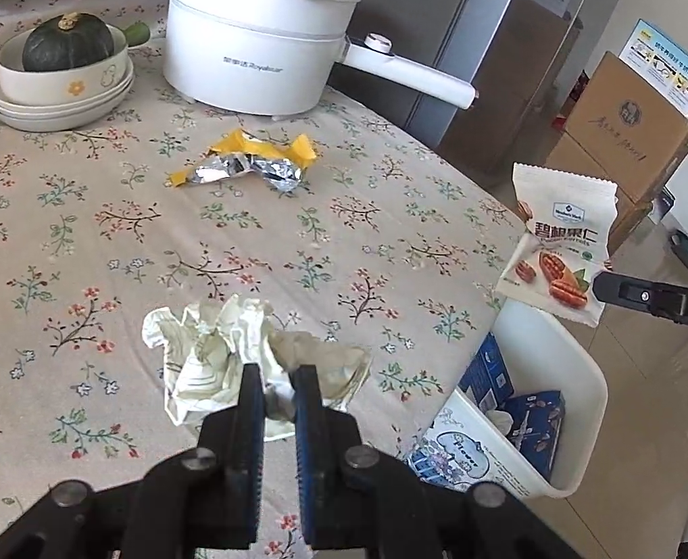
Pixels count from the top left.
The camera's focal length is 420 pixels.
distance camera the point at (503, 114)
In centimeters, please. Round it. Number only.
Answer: 80
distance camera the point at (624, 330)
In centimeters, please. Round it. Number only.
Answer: 110
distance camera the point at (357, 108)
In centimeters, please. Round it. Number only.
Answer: 58
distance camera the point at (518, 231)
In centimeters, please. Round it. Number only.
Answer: 51
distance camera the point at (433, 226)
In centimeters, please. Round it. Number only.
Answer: 44
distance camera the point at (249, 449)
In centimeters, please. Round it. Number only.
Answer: 8
